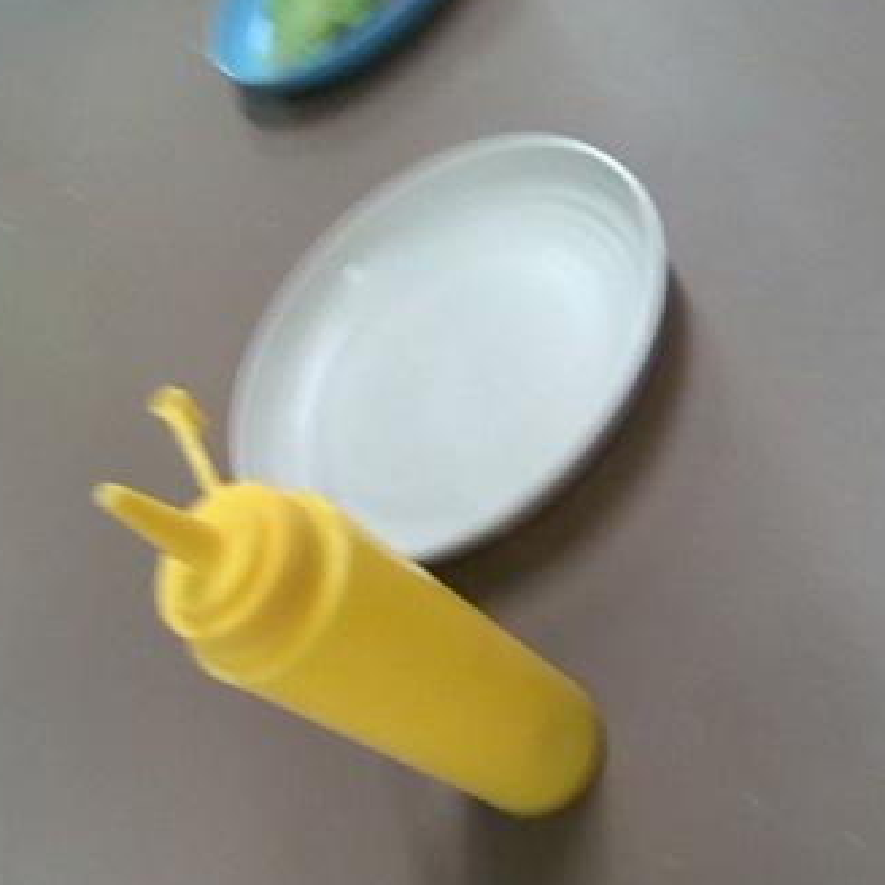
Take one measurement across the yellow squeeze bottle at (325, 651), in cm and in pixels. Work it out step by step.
Actual size ~ 4.3 cm
Opposite edges: (285, 705), (396, 556)
Apparent size = sqrt((396 - 285)**2 + (705 - 556)**2) = 186 px
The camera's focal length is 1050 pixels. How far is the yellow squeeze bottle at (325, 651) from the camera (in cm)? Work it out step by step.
Distance from the camera = focal length * actual size / apparent size = 1050 * 4.3 / 186 = 24.3 cm
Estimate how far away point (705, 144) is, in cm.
41.1
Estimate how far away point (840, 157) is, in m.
0.372
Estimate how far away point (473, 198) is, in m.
0.450
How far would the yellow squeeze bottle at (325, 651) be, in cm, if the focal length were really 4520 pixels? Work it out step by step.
Distance from the camera = focal length * actual size / apparent size = 4520 * 4.3 / 186 = 104.5 cm
